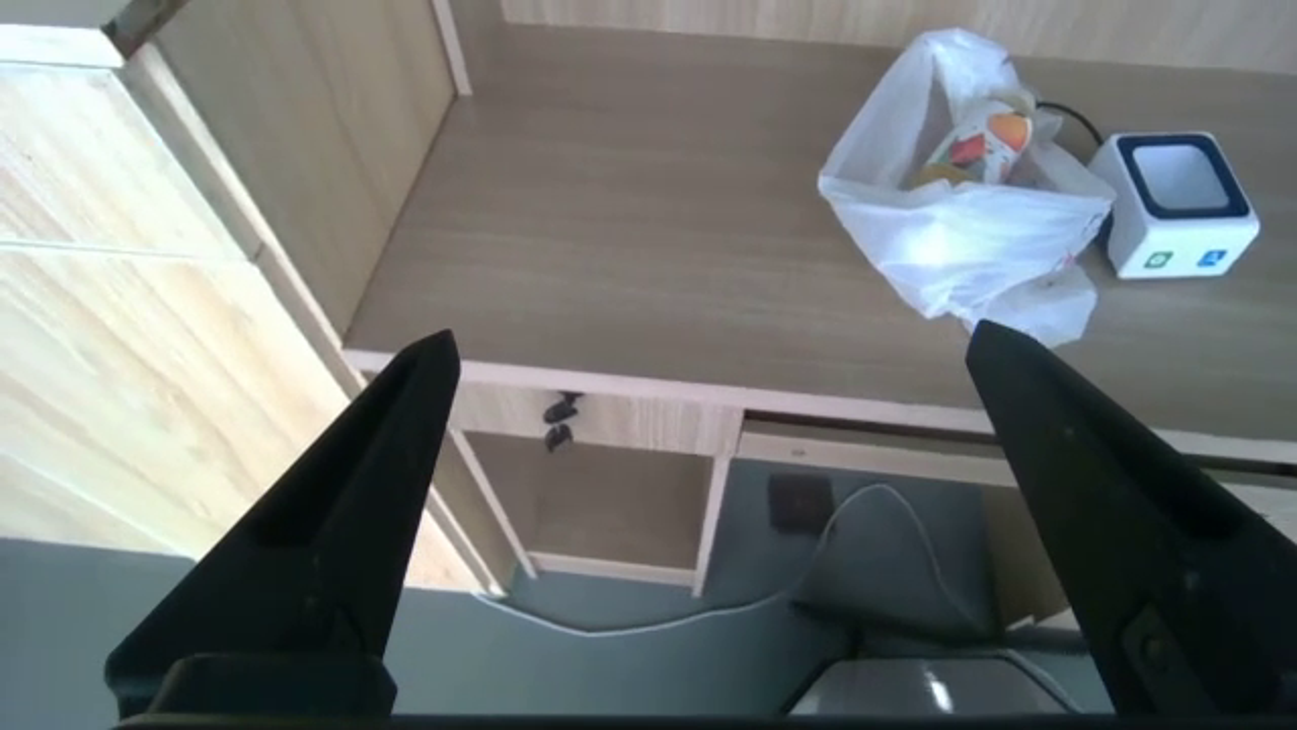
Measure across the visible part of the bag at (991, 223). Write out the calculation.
Real span ≈ 25.8 cm
Edge pixels: (880, 83), (1079, 334)
Span in pixels = sqrt((1079 - 880)^2 + (334 - 83)^2) = 320 px
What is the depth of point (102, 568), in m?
1.182
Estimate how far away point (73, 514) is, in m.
0.943
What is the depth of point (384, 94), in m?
0.535
